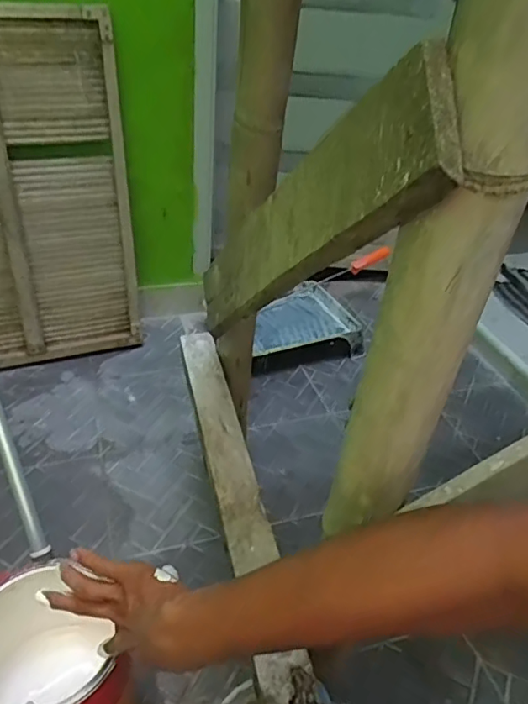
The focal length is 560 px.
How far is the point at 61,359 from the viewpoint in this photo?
1323 mm

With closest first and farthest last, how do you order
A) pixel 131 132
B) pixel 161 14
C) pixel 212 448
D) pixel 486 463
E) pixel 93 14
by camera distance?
pixel 486 463 < pixel 212 448 < pixel 93 14 < pixel 161 14 < pixel 131 132

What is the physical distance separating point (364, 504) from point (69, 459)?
0.796m

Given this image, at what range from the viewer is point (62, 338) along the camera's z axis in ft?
4.322

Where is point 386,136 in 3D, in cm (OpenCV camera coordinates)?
(6.5, -11.5, 29.7)

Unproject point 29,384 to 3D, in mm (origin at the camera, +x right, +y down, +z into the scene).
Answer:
(-527, 73, 1251)

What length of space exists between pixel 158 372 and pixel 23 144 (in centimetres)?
55.9

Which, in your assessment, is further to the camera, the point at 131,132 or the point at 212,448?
the point at 131,132

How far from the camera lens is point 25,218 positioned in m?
1.173

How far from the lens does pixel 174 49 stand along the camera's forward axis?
3.908 feet

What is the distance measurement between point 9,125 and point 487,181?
109.2 centimetres

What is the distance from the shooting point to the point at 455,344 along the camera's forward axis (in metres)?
0.330

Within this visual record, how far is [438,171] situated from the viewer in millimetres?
258

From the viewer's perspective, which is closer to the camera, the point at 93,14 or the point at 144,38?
the point at 93,14

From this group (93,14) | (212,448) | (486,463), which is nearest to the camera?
(486,463)

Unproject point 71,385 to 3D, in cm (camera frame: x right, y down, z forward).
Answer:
(-43.5, 7.5, 125.8)

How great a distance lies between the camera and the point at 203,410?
82.2cm

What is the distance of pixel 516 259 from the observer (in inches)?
66.46

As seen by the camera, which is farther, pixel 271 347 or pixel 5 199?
pixel 271 347

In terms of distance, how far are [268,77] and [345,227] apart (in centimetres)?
34.3

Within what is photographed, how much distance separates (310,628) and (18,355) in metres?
1.120

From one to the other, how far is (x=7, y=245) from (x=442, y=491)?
1057 mm

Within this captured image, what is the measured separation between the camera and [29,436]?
3.716 feet
